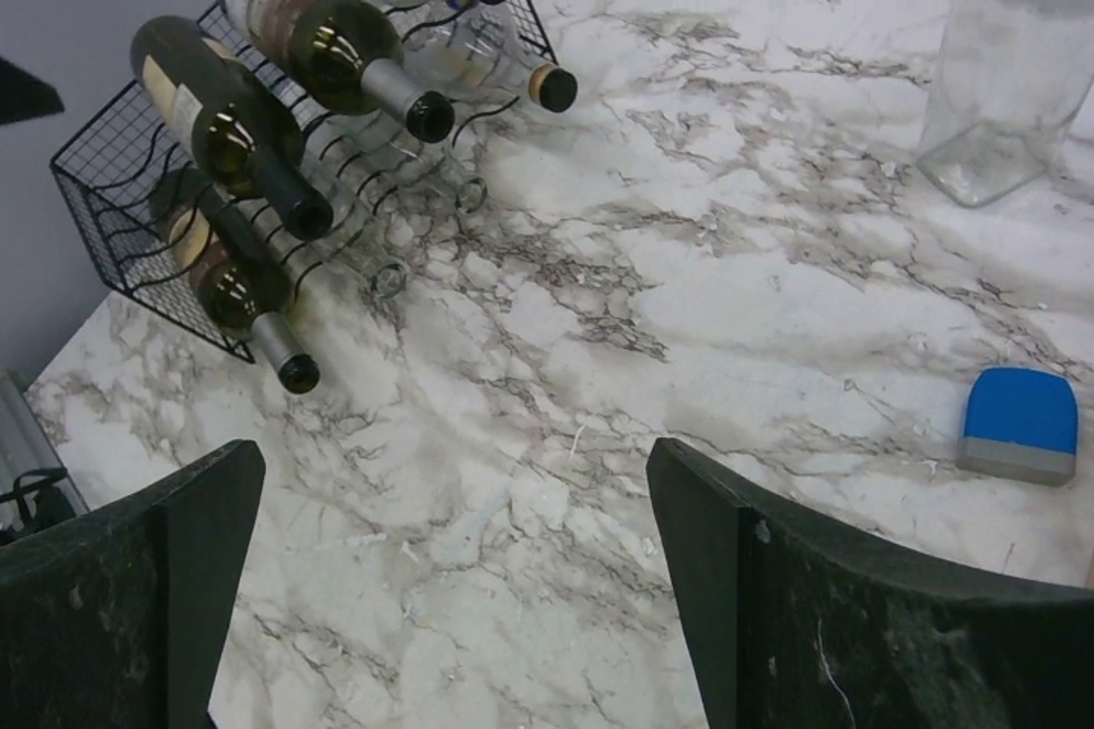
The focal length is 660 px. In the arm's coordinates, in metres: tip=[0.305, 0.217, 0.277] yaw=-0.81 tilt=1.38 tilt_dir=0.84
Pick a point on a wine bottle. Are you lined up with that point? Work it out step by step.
Wine bottle: pixel (237, 132)
Going straight down, the gripper lands at: (655, 612)
Error right in the image ≈ -0.204 m
Error up in the image ≈ 0.284 m
Image right, in the arm's axes = (cos(yaw), sin(yaw)) = (cos(-0.81), sin(-0.81)) = (0.689, -0.724)
Image up, in the arm's axes = (-sin(yaw), cos(yaw)) = (0.724, 0.689)
Move = error right × image right + error up × image up = -0.204 × (0.689, -0.724) + 0.284 × (0.724, 0.689) = (0.065, 0.343) m
Target = tip + move = (0.305, 0.217) + (0.065, 0.343) = (0.370, 0.560) m
Distance to move = √(0.065² + 0.343²) = 0.349 m
Lined up (within 0.02 m)? 0.349 ≥ 0.02, so no
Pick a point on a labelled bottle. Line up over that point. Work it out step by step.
Labelled bottle: pixel (242, 284)
Going straight down, the gripper lands at: (655, 612)
Error right in the image ≈ -0.276 m
Error up in the image ≈ 0.249 m
Image right, in the arm's axes = (cos(yaw), sin(yaw)) = (cos(-0.81), sin(-0.81)) = (0.689, -0.724)
Image up, in the arm's axes = (-sin(yaw), cos(yaw)) = (0.724, 0.689)
Move = error right × image right + error up × image up = -0.276 × (0.689, -0.724) + 0.249 × (0.724, 0.689) = (-0.010, 0.371) m
Target = tip + move = (0.305, 0.217) + (-0.010, 0.371) = (0.295, 0.588) m
Distance to move = √((-0.010)² + 0.371²) = 0.371 m
Lined up before the move (within 0.02 m)? 0.371 ≥ 0.02, so no
